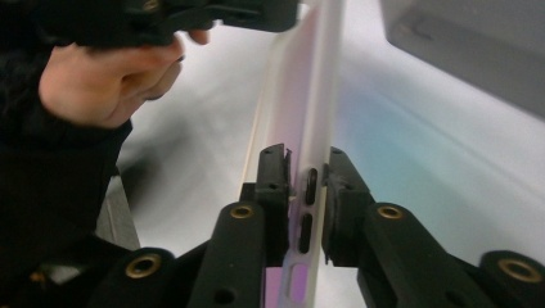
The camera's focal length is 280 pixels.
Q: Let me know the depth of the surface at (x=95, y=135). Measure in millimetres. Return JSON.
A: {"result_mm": 207}
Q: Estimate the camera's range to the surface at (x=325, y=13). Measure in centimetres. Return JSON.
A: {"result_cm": 11.3}
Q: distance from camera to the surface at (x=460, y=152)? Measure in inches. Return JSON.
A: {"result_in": 7.3}
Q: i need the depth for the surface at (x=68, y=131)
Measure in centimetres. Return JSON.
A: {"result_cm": 19.4}
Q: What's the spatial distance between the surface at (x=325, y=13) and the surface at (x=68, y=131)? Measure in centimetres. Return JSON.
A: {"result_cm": 18.8}
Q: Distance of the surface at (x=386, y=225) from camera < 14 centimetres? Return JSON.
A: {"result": true}
